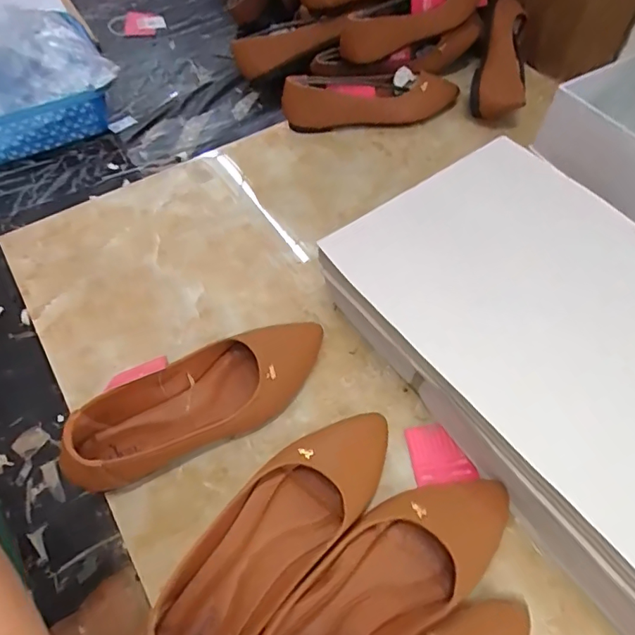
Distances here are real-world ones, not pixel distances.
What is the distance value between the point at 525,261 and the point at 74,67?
616mm

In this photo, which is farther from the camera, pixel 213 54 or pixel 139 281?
pixel 213 54

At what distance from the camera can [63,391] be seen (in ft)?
1.550

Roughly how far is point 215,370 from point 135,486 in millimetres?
122

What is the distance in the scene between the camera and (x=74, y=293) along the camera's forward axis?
52.5cm

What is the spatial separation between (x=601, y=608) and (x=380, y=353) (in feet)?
0.883

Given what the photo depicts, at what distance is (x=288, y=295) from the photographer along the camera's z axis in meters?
0.529

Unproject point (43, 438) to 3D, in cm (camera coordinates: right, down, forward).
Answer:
(-25.8, 11.4, 45.7)

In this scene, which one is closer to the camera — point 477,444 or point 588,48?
point 477,444

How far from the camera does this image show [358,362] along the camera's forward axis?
0.490 meters

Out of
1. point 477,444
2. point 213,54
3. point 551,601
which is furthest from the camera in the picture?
point 213,54

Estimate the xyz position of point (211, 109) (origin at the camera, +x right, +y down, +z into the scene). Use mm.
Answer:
(-163, -320, 748)

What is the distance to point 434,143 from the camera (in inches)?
26.36

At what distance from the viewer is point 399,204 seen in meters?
0.480

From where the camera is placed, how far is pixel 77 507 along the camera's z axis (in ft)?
1.401

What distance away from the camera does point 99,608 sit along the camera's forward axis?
376 mm

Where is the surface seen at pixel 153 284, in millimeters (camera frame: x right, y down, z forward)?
(-180, -37, 535)

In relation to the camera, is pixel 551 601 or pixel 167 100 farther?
pixel 167 100

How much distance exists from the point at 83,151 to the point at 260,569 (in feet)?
1.920

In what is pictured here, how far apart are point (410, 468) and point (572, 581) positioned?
14.8 cm

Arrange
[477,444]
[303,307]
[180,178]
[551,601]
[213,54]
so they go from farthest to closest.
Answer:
[213,54] → [180,178] → [303,307] → [477,444] → [551,601]

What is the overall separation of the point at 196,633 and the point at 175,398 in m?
0.189

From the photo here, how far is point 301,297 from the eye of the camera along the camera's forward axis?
20.78 inches
